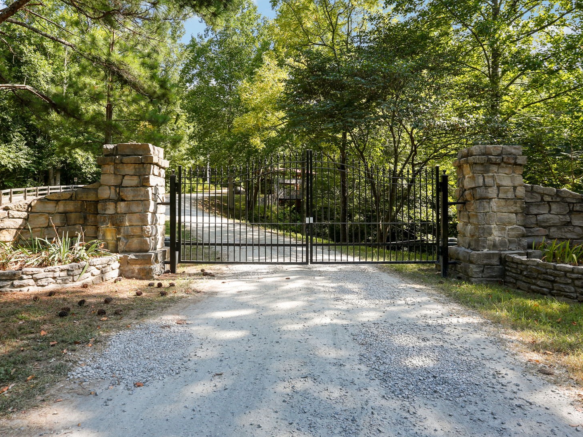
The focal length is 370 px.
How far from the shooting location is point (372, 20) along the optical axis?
474 inches

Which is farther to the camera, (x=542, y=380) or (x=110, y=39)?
(x=110, y=39)

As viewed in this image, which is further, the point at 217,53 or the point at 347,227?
the point at 217,53

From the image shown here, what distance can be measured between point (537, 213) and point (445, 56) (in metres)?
6.20

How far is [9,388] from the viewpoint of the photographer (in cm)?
259

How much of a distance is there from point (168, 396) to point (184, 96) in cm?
2173

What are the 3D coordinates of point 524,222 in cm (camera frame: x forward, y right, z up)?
(637, 399, -6)

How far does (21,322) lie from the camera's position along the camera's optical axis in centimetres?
380

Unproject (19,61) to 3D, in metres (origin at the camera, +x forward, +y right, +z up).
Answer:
(18.62, -14.27, 8.25)

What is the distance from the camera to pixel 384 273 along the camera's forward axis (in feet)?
23.8

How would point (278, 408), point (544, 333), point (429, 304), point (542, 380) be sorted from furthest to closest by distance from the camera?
point (429, 304)
point (544, 333)
point (542, 380)
point (278, 408)

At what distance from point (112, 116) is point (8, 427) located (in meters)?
10.3

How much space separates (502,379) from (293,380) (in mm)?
1687

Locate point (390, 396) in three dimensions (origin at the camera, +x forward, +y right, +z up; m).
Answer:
(2.74, 0.72, -1.31)

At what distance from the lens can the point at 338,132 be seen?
1188 centimetres

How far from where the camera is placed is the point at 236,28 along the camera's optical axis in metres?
24.6

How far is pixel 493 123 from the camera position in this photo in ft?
31.1

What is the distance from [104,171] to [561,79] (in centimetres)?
1243

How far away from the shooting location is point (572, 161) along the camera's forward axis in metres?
9.01

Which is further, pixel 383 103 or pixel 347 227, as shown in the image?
pixel 383 103

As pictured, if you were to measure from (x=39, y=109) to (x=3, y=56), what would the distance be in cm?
173

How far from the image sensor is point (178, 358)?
3292mm

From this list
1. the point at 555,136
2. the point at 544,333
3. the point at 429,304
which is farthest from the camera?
the point at 555,136
